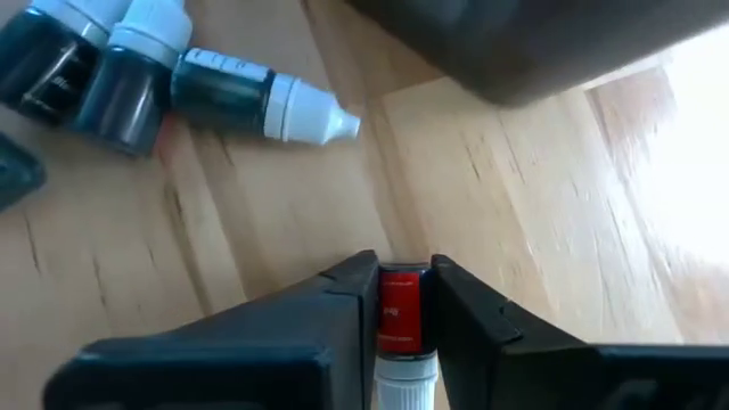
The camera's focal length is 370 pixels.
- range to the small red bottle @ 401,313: 8.7 cm
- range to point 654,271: 12.0 cm
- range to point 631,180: 12.1 cm
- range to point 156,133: 9.2 cm
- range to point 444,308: 8.3 cm
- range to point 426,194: 10.6 cm
